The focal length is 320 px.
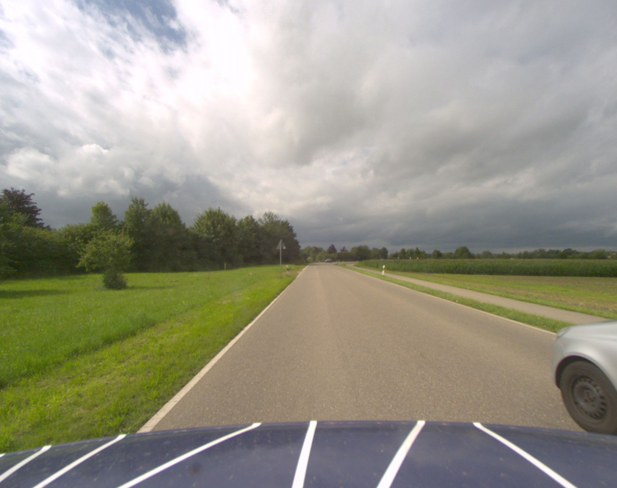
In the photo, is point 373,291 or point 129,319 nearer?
point 129,319

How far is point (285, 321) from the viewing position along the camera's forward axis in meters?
8.51

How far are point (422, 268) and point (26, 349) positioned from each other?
57.6 m

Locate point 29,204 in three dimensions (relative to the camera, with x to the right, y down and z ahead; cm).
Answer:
(-3696, -519, 4321)

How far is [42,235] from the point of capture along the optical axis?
35.9 meters

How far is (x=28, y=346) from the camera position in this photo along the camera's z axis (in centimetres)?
639

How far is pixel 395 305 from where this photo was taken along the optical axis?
35.3 feet

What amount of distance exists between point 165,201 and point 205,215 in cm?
868

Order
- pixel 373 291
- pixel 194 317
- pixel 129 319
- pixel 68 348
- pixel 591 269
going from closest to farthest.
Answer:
pixel 68 348 → pixel 129 319 → pixel 194 317 → pixel 373 291 → pixel 591 269

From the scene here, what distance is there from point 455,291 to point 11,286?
107 ft

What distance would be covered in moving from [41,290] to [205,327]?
21.2 m

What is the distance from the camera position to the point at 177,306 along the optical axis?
39.2ft

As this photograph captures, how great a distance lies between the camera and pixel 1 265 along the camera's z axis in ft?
71.4

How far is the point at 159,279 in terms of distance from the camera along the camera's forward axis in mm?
29816

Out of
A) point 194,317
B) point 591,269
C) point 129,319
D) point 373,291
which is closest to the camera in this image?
point 129,319

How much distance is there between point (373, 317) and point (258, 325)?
3.11 m

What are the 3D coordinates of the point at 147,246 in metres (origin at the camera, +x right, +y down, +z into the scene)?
(-22.39, 0.38, 44.77)

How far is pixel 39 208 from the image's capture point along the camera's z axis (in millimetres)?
44345

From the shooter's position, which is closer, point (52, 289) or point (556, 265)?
point (52, 289)

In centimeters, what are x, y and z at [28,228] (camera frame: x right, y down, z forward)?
(-3215, -165, 3734)

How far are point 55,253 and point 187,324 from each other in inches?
1455

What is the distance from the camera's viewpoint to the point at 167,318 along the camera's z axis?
31.6 ft

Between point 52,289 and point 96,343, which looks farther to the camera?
point 52,289
